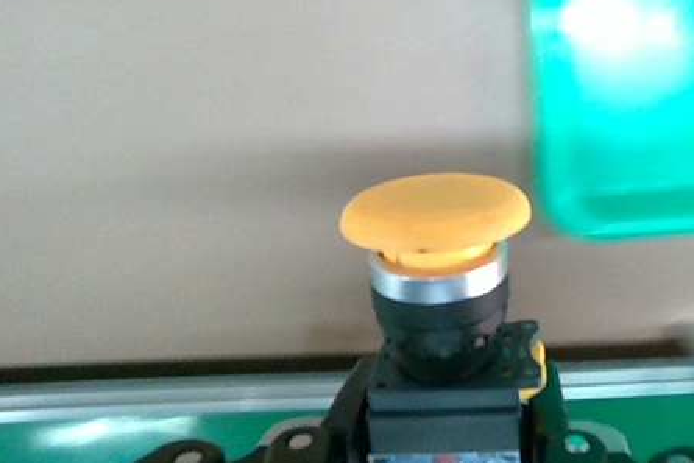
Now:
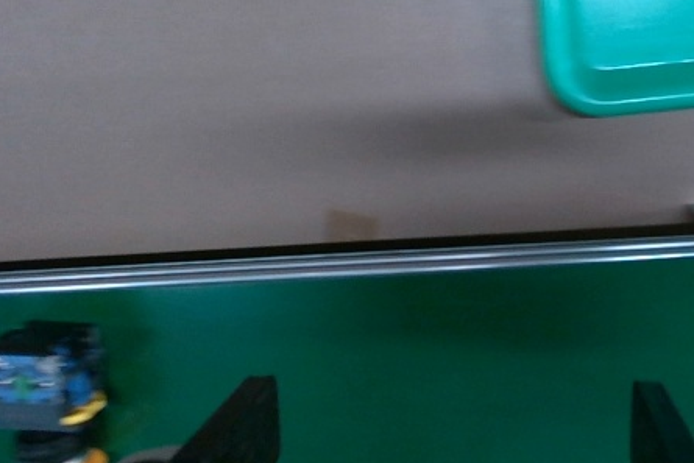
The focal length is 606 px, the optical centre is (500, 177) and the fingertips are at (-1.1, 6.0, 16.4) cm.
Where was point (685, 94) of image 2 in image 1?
[674, 225]
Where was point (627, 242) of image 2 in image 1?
[621, 365]
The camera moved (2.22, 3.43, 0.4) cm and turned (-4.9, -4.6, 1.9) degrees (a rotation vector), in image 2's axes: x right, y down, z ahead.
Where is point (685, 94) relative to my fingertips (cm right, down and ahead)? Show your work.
Match in image 1: (674, 225)
Lens distortion: small
Corrected for the turn = (674, 225) rotated by (4.9, 4.6, -1.9) degrees = (728, 167)
Shift in y = 167 − 94 = 73 px
Pixels from centre = 167 − 177 = -10 px
Depth = (focal length × move down − pixels from centre × move ahead) / shift = (606 × 3.43 − (-10) × 0.4) / 73 = (2078.58 − (-4)) / 73 = 2082.58 / 73 = 28.5 cm
Right of the camera = (x − centre x) × depth / focal length = (685 − 500) × 28.5 / 606 = 8.7 cm
Down from the camera = (y − centre y) × depth / focal length = (94 − 177) × 28.5 / 606 = -3.9 cm
From the fingertips = (right, down, depth) − fingertips = (8.7, -3.9, 28.5) − (-1.1, 6.0, 16.4) = (9.8, -9.9, 12.1) cm
Between the fingers? no
